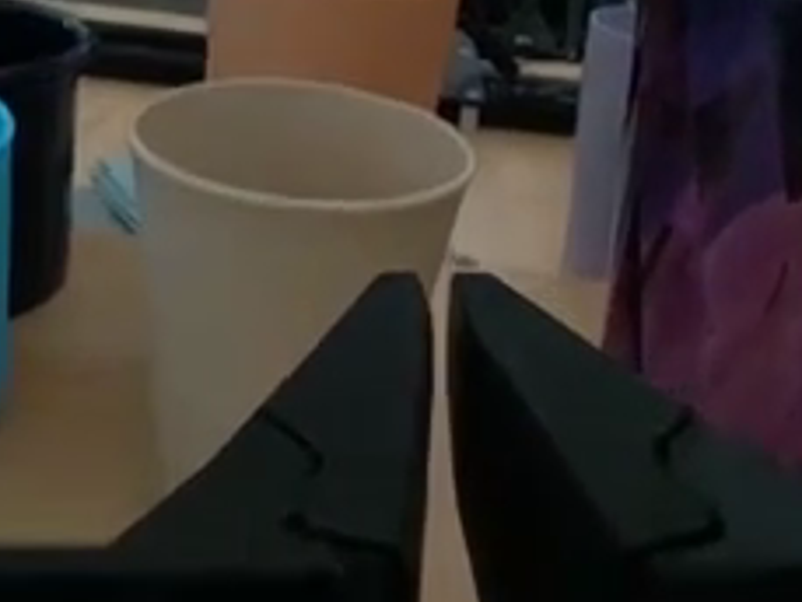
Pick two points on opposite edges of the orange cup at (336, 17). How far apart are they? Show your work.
Real size: about 7.5 cm
Edges: (211, 1), (454, 33)
Size in the image = sqrt((454 - 211)^2 + (33 - 1)^2) = 245 px
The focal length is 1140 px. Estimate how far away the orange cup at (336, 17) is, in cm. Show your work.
Distance from the camera = focal length * real size / size in the image = 1140 * 7.5 / 245 = 34.9 cm
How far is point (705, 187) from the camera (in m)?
0.27
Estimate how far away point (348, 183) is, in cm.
30.7
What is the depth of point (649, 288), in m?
0.29
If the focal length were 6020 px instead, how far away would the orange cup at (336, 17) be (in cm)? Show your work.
Distance from the camera = focal length * real size / size in the image = 6020 * 7.5 / 245 = 184.3 cm
